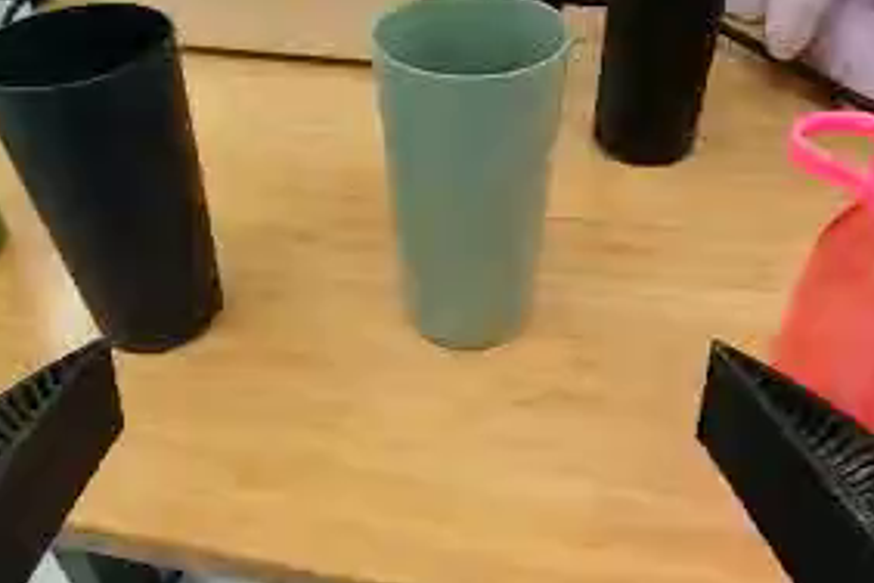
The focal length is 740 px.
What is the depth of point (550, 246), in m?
0.442
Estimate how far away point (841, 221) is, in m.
0.261
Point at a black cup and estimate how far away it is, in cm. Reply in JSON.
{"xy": [79, 85], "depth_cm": 28.5}
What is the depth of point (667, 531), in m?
0.300
